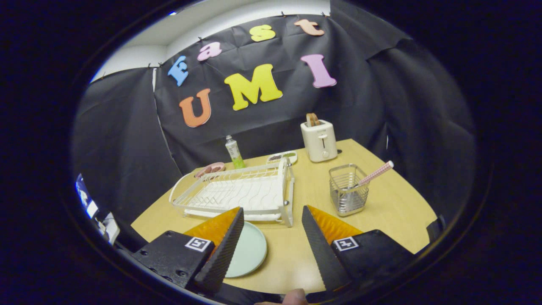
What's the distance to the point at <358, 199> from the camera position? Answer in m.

0.232 meters

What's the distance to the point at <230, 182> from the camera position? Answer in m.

0.534 meters

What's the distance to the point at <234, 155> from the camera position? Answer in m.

0.662 meters

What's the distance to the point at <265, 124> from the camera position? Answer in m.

0.806 meters

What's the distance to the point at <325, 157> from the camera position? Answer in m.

0.539 meters

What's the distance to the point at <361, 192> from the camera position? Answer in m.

0.227 meters

